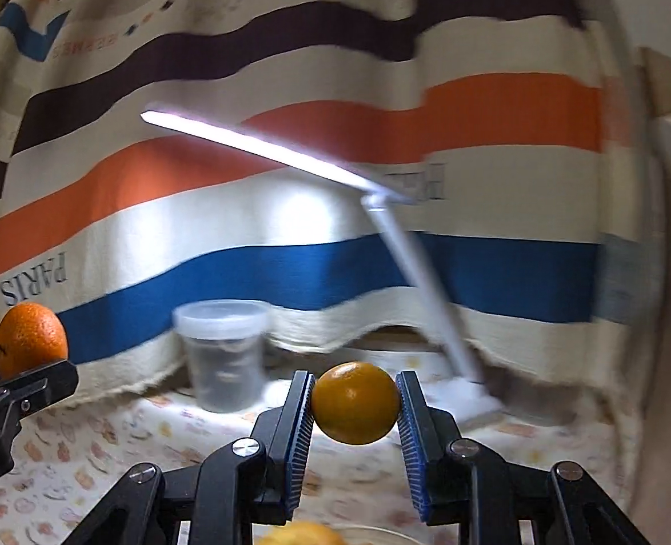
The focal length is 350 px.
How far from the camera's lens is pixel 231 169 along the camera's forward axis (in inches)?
14.25

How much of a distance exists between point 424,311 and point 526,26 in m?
0.31

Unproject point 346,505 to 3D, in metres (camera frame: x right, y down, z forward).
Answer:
(0.008, 0.238, 0.302)

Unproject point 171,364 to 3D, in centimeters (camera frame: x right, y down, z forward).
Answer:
(-18.5, 10.0, 35.2)

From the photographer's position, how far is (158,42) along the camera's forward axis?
0.955 ft

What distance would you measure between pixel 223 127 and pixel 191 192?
0.529 feet

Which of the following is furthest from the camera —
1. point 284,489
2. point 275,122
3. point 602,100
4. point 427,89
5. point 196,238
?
point 196,238

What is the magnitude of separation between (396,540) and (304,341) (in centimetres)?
23.3

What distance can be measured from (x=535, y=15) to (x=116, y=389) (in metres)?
0.54

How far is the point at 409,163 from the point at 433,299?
158 mm

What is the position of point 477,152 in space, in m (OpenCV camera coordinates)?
(0.112, -0.097, 0.254)

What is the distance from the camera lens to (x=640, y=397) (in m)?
0.26

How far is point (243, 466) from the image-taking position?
0.07 m

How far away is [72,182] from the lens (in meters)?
0.31

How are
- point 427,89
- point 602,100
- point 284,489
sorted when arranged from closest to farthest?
point 284,489, point 602,100, point 427,89

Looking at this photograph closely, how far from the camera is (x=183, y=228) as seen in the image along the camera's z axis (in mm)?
356

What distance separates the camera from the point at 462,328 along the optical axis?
0.31 meters

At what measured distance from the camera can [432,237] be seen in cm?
30.7

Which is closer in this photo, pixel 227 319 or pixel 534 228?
pixel 534 228

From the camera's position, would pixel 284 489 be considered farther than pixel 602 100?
No

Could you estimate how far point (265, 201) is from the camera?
0.34 meters

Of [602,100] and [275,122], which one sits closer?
[602,100]

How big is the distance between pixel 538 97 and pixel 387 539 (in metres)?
0.43
